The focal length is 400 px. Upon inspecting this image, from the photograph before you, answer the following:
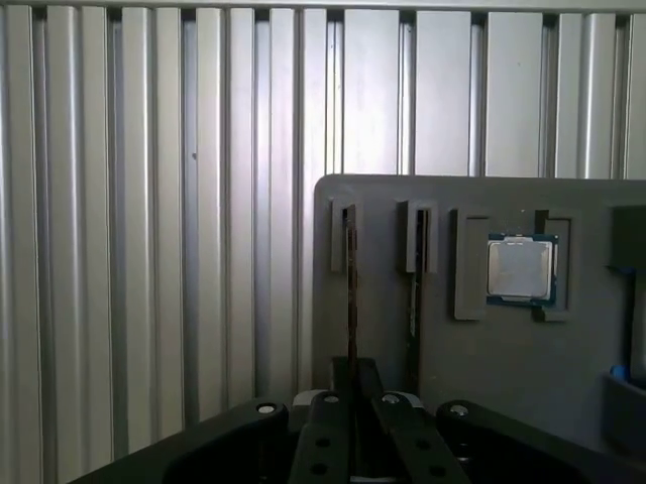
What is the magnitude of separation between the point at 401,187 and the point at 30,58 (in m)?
0.208

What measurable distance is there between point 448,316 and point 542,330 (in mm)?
52

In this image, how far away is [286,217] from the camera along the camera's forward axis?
216 mm

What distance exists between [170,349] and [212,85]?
145 millimetres

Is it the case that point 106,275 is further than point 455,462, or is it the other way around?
point 106,275

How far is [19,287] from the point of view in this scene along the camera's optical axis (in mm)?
215

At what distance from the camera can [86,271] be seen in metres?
0.215

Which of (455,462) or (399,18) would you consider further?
(399,18)

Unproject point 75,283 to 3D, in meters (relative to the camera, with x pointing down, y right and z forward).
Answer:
(0.020, -0.136, 0.216)

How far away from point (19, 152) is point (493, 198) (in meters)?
0.253

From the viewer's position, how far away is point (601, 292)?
211 mm

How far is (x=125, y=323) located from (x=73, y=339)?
3.0 cm

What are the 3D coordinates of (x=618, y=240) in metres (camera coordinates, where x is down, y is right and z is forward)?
(-0.003, 0.153, 0.205)

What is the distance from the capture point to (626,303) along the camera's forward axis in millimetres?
211

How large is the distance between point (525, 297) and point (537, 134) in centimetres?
8.9

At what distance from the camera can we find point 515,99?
0.704 feet

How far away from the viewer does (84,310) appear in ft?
0.710

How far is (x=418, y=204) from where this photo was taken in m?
0.191

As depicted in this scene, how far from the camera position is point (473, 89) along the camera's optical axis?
0.705 feet

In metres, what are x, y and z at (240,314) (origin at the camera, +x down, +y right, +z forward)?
(0.037, -0.045, 0.218)

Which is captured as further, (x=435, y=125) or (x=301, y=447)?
(x=435, y=125)
